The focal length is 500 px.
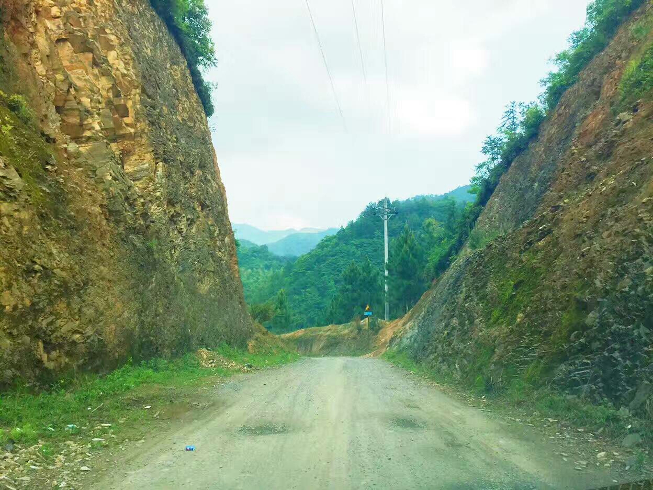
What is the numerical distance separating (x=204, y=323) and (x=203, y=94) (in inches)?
562

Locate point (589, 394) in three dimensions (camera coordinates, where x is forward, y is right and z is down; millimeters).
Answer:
(7641, 3986, 2273)

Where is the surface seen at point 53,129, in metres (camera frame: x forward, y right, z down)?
(11.77, -6.38, -2.69)

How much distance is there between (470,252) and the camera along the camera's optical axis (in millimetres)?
26281

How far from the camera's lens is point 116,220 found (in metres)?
13.1

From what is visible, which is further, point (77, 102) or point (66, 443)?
point (77, 102)

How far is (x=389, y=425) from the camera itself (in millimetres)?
8008

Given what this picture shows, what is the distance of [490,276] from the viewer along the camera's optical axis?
15.6 meters

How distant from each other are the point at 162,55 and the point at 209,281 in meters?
10.1

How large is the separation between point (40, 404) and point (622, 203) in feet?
36.1

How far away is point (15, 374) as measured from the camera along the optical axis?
7832 mm

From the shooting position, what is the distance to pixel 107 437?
695 cm

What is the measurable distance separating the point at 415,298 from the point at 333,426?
160 feet

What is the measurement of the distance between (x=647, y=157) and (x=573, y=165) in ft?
17.2

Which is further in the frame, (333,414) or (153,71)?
(153,71)

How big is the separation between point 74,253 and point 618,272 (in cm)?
1026

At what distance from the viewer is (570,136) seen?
18.8 m

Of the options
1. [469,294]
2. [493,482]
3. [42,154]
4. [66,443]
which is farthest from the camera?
[469,294]

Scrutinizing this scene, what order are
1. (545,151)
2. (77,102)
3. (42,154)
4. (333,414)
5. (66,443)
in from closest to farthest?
(66,443), (333,414), (42,154), (77,102), (545,151)

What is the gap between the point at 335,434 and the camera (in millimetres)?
7328

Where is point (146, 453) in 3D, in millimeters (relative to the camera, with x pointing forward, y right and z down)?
(6305, -2248, 2608)

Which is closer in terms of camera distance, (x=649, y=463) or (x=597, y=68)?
(x=649, y=463)

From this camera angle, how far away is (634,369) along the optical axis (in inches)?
276
